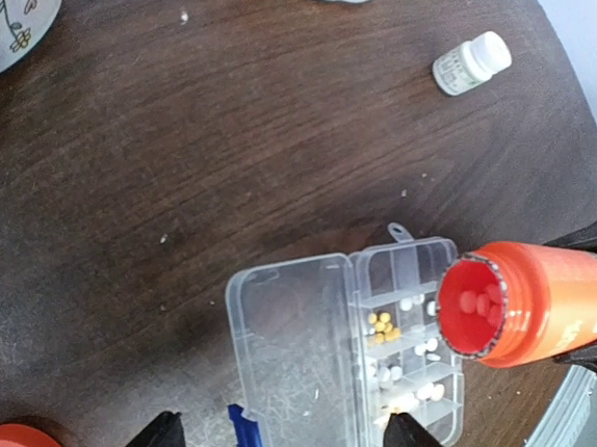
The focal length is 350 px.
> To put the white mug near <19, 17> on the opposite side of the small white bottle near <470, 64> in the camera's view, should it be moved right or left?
right
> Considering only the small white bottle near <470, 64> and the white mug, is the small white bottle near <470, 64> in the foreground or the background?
the background
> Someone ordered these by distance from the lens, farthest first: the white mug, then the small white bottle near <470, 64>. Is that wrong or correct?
wrong
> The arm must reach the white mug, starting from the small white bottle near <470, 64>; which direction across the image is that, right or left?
left
